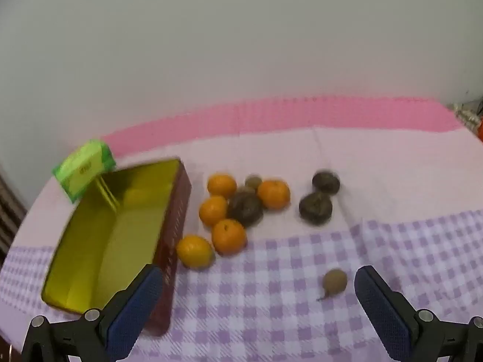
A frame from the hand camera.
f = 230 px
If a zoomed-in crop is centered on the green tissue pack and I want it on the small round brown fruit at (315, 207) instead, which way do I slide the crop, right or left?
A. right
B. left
A
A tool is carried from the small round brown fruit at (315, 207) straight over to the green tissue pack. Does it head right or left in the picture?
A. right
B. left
B
